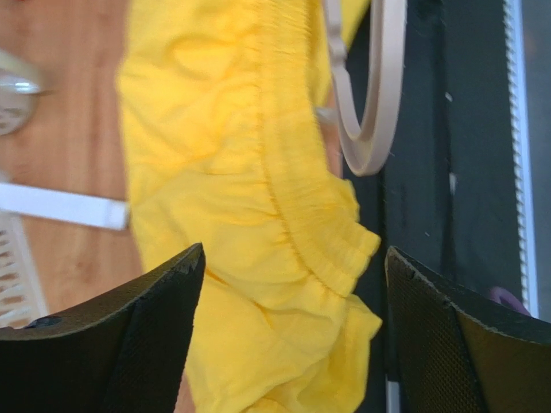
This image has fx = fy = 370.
Query: Please tell me the depth of the shorts at [252, 171] as seen from the camera. Tell me briefly.
Result: 31.2 centimetres from the camera.
Query: Please tell me the depth of the surface at [541, 179] as seen from the camera. Tell me briefly.
Result: 31.5 centimetres from the camera.
Query: Please tell me the depth of the surface at [96, 289] as seen from the camera. Tell me briefly.
Result: 40.2 centimetres from the camera.
Query: Please tell me the depth of the surface at [414, 346] as seen from the camera. Tell me briefly.
Result: 11.1 centimetres from the camera.
